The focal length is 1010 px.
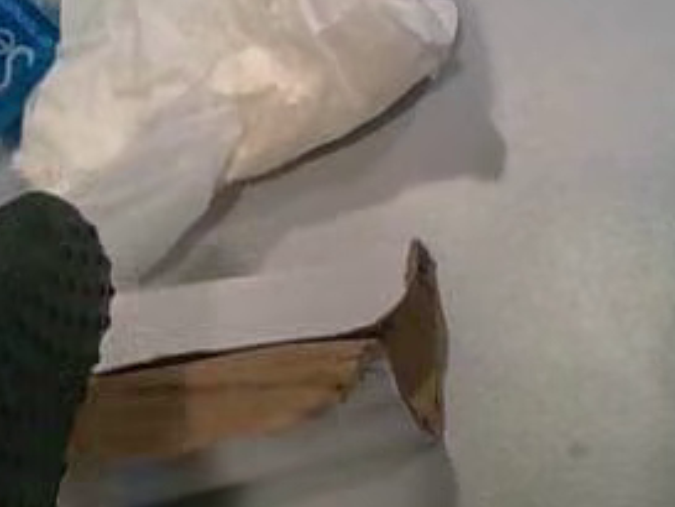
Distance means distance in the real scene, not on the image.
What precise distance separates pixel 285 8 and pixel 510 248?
0.044 m

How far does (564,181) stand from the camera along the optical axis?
0.124 m

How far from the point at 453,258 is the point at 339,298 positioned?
16 millimetres

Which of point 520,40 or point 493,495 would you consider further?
point 520,40

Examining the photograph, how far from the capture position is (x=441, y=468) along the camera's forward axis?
113 millimetres

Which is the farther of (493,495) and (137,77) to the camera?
(137,77)

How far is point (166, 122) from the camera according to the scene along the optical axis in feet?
0.449

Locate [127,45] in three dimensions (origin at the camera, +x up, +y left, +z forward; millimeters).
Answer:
(29, 29, 139)

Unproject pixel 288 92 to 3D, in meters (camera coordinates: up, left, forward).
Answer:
(0.021, 0.007, 0.133)

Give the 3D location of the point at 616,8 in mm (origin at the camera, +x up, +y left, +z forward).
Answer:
(33, -38, 134)

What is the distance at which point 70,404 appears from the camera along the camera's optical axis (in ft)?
0.305

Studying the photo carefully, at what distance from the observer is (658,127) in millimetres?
122

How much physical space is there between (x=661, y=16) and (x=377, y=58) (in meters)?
0.038

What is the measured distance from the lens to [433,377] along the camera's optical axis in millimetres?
119

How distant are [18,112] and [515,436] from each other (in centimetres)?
10.6

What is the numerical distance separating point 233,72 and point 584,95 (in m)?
0.047

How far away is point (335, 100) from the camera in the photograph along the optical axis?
0.133 meters

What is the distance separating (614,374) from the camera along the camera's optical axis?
0.109 metres

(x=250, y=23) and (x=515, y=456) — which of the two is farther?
(x=250, y=23)

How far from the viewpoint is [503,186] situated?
128 millimetres
